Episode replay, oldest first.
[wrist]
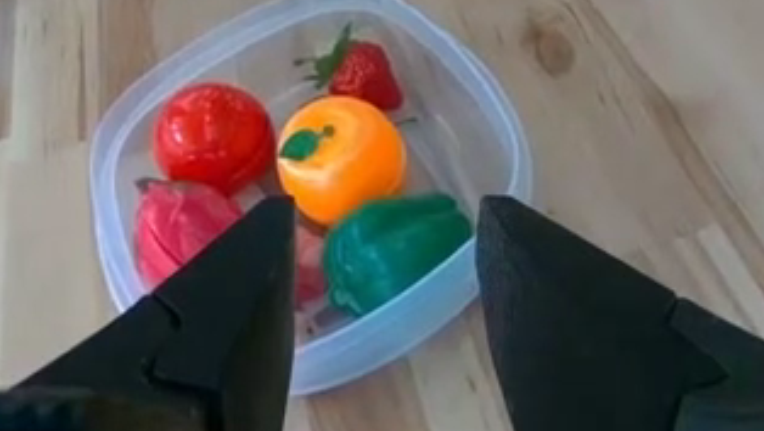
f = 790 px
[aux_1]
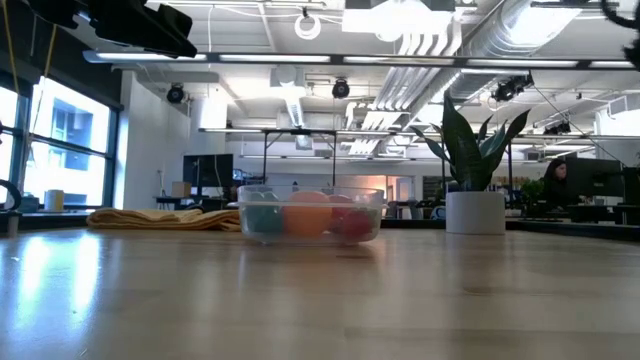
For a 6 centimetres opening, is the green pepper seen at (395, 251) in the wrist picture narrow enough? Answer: Yes
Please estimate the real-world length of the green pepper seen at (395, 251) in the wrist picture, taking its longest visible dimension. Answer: 5.7 centimetres
